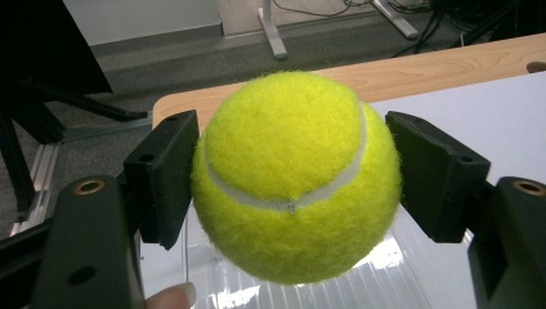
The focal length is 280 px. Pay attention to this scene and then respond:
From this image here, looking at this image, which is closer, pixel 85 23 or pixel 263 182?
pixel 263 182

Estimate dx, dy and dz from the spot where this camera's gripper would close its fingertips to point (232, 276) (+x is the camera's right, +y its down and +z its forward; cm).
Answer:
(-3.6, 9.9, 10.9)

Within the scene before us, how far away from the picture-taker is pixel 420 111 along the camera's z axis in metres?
0.326

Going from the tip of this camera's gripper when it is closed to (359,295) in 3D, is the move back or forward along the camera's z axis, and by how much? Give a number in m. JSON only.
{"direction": "forward", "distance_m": 0.100}

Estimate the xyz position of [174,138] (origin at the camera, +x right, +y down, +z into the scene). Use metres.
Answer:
(-0.031, -0.005, 0.088)

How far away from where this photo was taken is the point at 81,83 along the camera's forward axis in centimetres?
103.0

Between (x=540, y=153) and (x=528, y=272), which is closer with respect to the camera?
(x=528, y=272)

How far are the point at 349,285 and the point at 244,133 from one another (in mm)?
180

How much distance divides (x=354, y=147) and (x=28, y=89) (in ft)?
4.106

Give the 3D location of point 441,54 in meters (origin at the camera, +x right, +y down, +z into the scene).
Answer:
(0.257, -0.153, 0.425)

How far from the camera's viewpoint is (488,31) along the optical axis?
128.4cm

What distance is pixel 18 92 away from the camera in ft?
3.152

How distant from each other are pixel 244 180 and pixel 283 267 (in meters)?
0.027

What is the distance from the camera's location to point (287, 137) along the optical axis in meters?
0.078

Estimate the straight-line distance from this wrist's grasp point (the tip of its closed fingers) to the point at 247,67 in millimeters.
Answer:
1425

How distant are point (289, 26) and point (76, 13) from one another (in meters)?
1.117

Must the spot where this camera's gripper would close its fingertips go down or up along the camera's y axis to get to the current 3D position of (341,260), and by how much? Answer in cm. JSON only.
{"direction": "down", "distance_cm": 3.5}

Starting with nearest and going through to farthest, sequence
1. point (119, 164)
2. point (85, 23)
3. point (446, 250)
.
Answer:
point (446, 250) → point (119, 164) → point (85, 23)

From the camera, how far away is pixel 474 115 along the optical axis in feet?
1.052

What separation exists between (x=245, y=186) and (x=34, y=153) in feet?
4.432

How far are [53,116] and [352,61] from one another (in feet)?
4.524

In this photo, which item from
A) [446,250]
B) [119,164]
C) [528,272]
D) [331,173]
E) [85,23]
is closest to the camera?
[528,272]

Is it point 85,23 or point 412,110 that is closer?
point 412,110

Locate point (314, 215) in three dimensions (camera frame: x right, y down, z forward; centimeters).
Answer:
(1.1, 1.6, 7.5)

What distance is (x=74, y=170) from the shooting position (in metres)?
1.045

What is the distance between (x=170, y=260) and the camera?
0.737 feet

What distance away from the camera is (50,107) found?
1.253 metres
